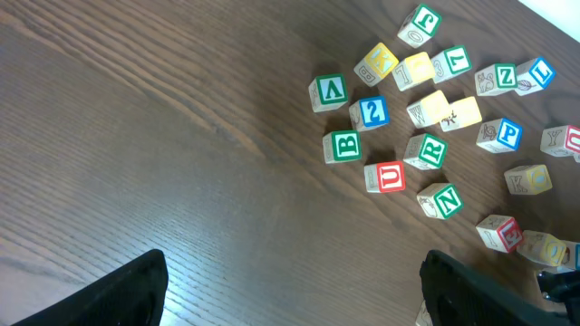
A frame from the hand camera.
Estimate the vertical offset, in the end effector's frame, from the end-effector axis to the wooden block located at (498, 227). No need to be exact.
Down: 14 cm

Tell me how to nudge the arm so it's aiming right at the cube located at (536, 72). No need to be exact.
Right: 29 cm, up: 2 cm

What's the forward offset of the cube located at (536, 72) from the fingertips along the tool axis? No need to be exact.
29 cm

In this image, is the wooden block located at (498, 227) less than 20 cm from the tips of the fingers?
No

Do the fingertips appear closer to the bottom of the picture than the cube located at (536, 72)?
Yes

